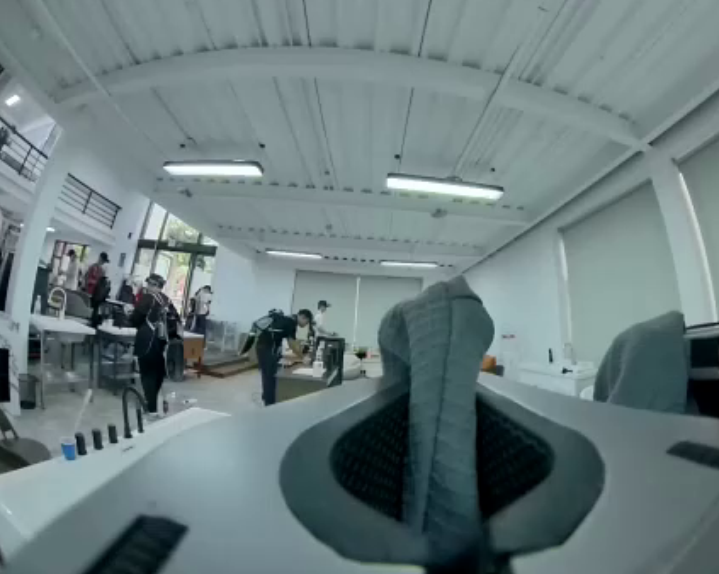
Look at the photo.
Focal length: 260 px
i need the depth for the spot at x=594, y=65
I need it in metres. Answer in a sentence.
Relative to the camera, the spot at x=594, y=65 sits at a depth of 0.82 meters.
Compare the depth of the spot at x=247, y=153 and the spot at x=566, y=67. Which is farther? Answer in a sentence.
Comparing the spot at x=247, y=153 with the spot at x=566, y=67, the object at greater depth is the spot at x=247, y=153.
What's the range from the camera to the spot at x=291, y=221 in metres? Answer in a sentence.
The camera is separated from the spot at x=291, y=221 by 4.53 meters.
Identify the one closer to the camera: the spot at x=228, y=151 or the spot at x=218, y=281. Answer in a sentence.
The nearer to the camera, of the spot at x=228, y=151 and the spot at x=218, y=281, is the spot at x=228, y=151.
